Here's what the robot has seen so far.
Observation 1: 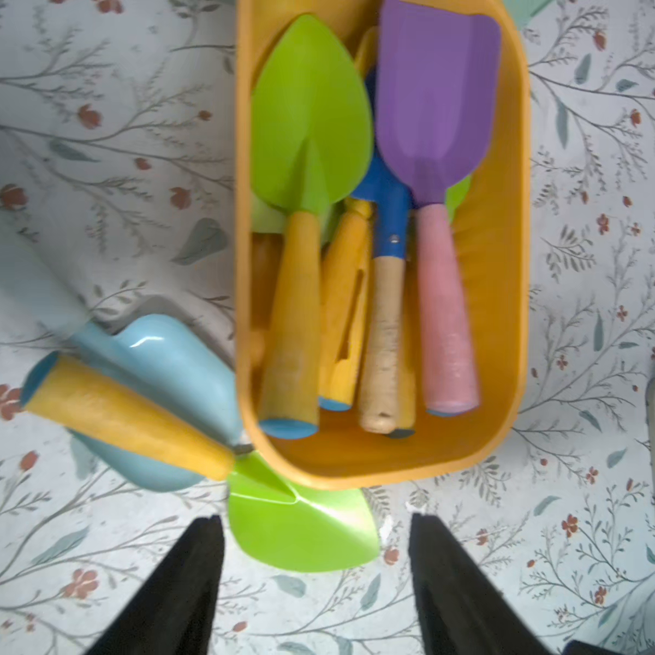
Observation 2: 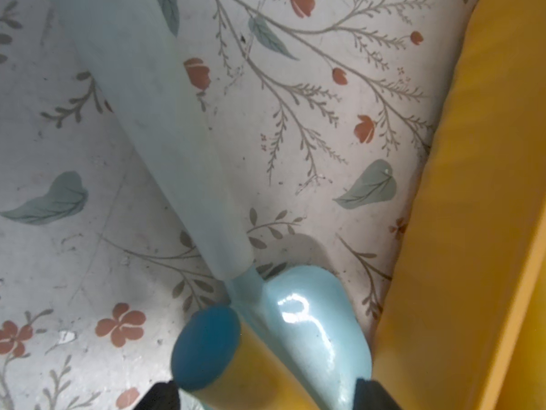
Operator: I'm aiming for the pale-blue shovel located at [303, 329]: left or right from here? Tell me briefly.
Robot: Right, judging by the image.
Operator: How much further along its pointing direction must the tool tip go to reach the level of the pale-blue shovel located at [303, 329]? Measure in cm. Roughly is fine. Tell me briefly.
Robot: Approx. 3 centimeters.
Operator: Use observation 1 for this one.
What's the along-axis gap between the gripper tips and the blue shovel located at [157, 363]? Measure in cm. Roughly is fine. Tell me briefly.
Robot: I'd say 10 centimeters.
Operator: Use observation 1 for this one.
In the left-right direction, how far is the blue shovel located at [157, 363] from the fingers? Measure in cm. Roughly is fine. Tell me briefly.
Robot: 8 centimeters left, roughly.
